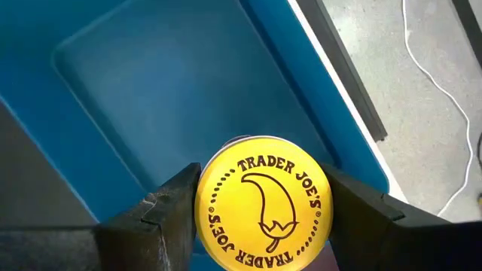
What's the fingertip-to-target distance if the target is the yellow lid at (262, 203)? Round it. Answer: The yellow lid at (262, 203) is 3 cm away.
